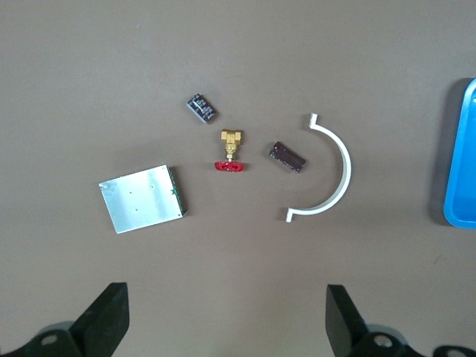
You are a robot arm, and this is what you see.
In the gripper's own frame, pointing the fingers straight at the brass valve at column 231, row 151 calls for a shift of 2.0 cm to the left and 6.7 cm up.
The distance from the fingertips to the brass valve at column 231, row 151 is 43.9 cm.
